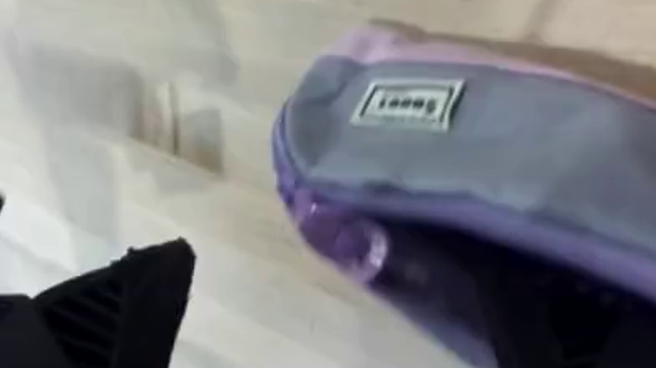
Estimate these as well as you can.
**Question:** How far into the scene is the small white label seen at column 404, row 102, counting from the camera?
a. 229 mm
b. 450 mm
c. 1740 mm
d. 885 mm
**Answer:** a

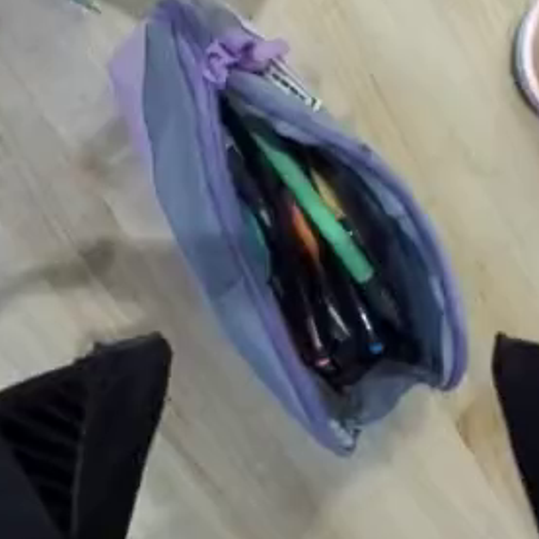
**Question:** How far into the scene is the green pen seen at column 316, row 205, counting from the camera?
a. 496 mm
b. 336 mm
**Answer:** b

